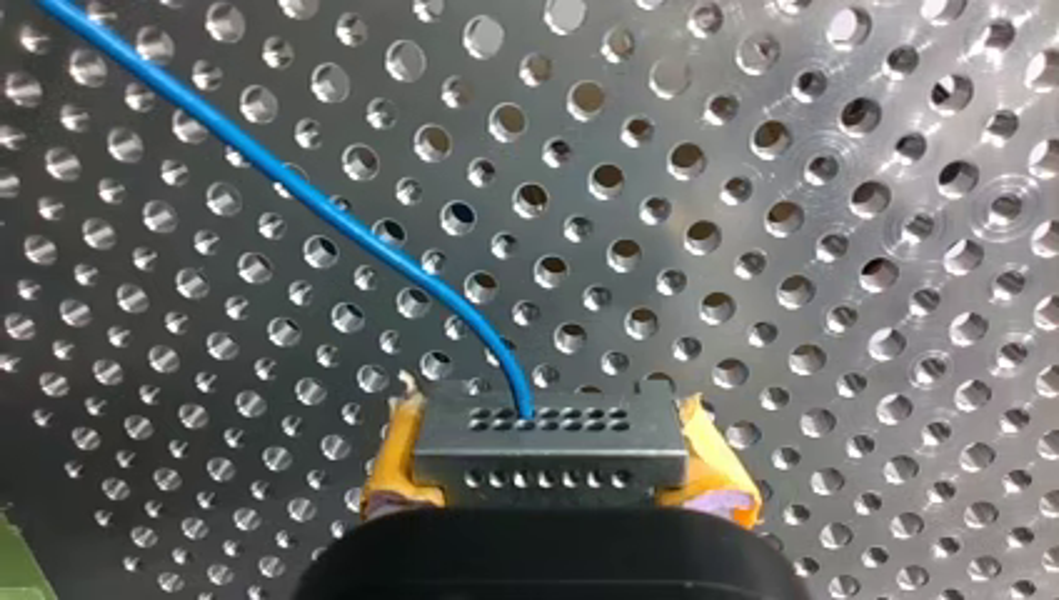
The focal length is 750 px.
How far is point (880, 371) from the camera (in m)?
0.202
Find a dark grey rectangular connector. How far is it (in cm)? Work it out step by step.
Position in the image: (598, 451)
Endpoints: (415, 447), (682, 444)
Size in the image = √((682 - 415)² + (447 - 444)²) = 267 px
Real size ≈ 4.1 cm
Depth = focal length × real size / size in the image = 750 × 4.1 / 267 = 11.5 cm
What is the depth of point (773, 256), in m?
0.192
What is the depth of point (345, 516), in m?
0.243
